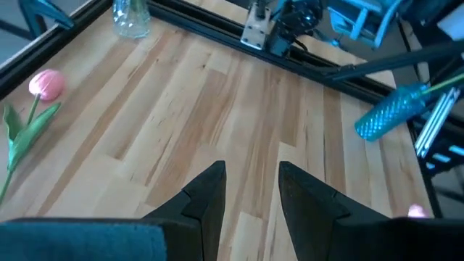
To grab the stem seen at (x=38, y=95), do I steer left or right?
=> Easy: left.
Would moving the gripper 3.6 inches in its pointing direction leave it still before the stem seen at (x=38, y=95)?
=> yes
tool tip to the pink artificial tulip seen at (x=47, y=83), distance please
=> The pink artificial tulip seen at (x=47, y=83) is 14.1 inches away.
